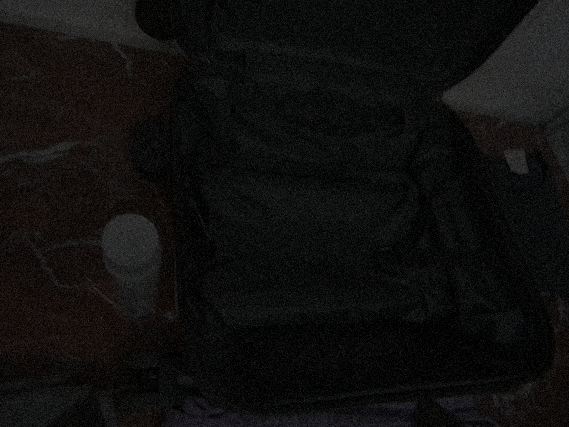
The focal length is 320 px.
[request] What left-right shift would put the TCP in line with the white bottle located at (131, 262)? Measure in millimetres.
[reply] My estimate is 77 millimeters to the left.
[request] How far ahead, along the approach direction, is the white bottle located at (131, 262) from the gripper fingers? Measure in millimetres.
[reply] 117 millimeters or so.
